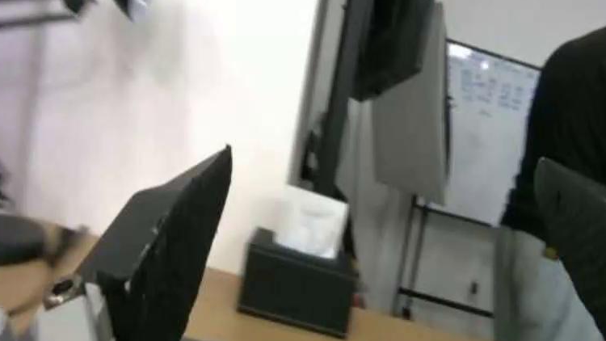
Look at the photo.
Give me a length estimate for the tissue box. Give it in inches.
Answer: 7.6 in
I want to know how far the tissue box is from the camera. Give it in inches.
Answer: 27.1 in
